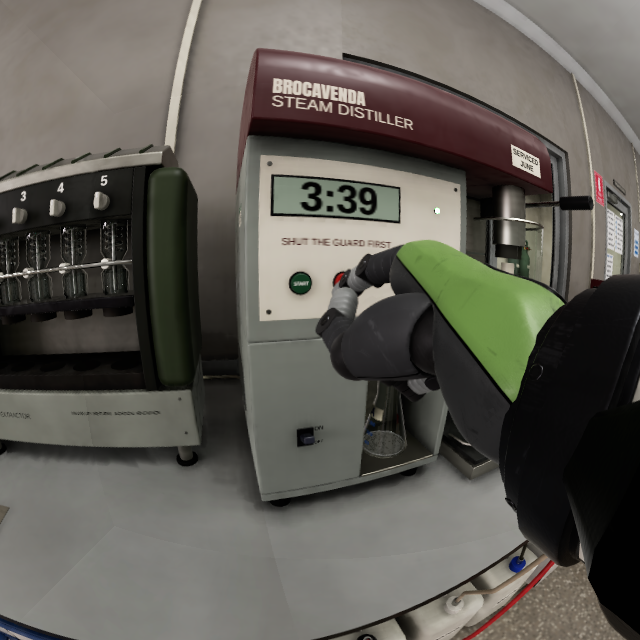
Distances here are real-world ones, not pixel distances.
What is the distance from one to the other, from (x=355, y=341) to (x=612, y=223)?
9.898 feet

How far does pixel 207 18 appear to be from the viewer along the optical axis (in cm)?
62.4

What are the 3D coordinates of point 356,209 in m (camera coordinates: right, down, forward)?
(0.041, -0.125, 0.327)

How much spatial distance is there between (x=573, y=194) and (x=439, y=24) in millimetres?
1253

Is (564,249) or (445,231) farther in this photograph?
(564,249)

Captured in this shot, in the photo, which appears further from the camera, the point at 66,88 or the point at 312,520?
the point at 66,88

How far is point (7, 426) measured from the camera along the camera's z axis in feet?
1.11

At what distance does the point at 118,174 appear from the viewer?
34.6cm

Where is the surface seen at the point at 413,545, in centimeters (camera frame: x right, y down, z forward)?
(12.7, 30.6, 32.1)

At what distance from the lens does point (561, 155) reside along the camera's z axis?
1250mm

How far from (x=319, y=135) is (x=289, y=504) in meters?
0.50

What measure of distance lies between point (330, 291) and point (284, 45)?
98.9 centimetres

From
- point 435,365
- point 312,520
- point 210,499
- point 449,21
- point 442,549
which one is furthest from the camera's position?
point 449,21

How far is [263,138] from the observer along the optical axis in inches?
11.11

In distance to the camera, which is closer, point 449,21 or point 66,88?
point 66,88

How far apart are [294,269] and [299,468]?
0.26 metres

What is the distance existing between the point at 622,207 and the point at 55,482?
3.76m

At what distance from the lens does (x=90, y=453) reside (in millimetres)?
453

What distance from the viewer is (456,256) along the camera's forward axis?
98mm

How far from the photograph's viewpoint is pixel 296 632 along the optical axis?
0.20 metres

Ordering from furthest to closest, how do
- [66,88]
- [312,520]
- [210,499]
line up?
[66,88], [210,499], [312,520]

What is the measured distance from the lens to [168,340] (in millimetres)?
419

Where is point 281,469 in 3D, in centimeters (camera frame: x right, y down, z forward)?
(-5.2, 20.1, 37.3)
